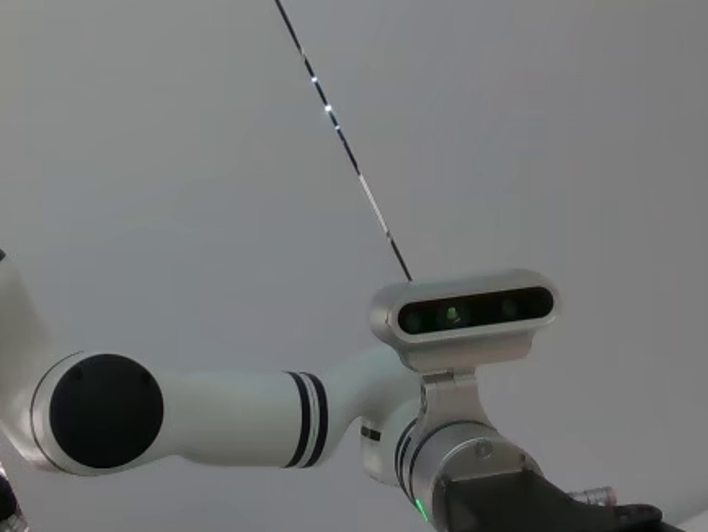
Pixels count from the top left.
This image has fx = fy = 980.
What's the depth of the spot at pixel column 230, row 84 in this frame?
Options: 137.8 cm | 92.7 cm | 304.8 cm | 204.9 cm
92.7 cm
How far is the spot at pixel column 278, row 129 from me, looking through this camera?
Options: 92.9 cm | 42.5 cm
92.9 cm
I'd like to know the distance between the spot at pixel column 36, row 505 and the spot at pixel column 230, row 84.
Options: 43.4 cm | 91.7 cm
43.4 cm
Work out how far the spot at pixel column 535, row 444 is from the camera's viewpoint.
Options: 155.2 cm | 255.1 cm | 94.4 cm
94.4 cm
